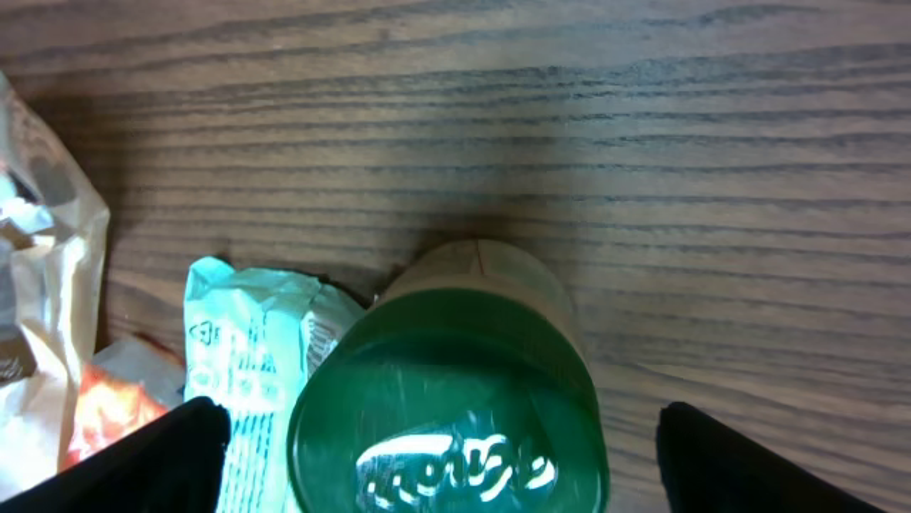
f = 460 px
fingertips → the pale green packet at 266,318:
3.8 inches
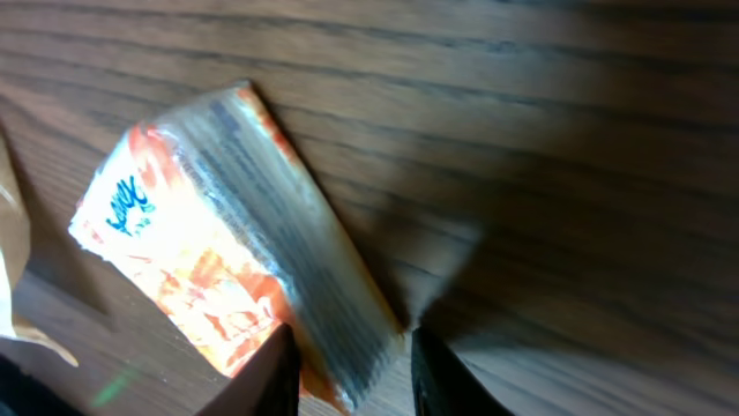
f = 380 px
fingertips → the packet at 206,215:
2.0 inches
